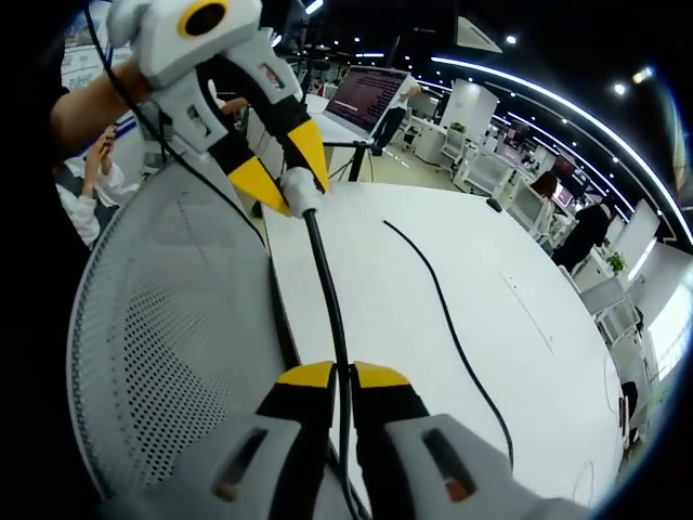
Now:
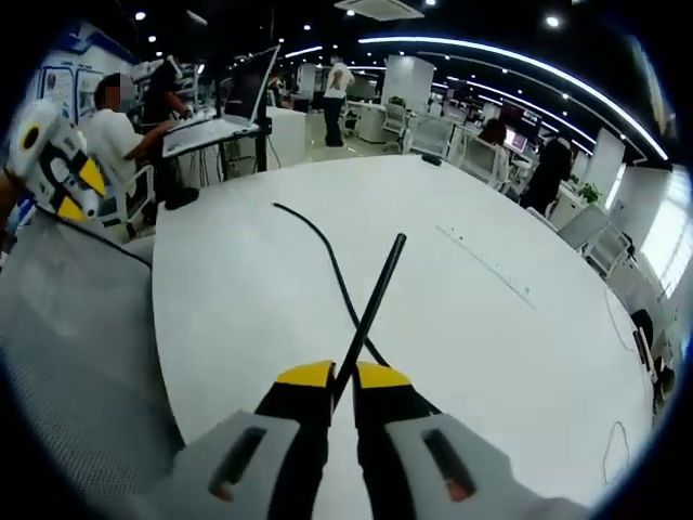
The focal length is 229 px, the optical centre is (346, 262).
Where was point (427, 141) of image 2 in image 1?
[480, 175]
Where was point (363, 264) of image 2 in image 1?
[455, 294]
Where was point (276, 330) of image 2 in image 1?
[403, 333]
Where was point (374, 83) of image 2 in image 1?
[435, 102]
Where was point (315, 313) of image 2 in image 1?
[428, 325]
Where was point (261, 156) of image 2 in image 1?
[357, 165]
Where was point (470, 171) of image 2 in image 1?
[515, 215]
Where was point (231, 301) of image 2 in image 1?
[364, 303]
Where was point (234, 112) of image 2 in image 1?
[345, 116]
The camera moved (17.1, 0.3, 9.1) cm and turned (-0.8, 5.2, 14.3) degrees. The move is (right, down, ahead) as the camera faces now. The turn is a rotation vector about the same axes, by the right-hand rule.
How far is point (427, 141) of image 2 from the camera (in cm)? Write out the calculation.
Match in image 1: (480, 175)
Lens distortion: too large to triangulate
Depth by eye ≈ 260.9 cm
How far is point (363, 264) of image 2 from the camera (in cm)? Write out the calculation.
Match in image 1: (455, 294)
Lens distortion: too large to triangulate
Depth by eye ≈ 37.0 cm
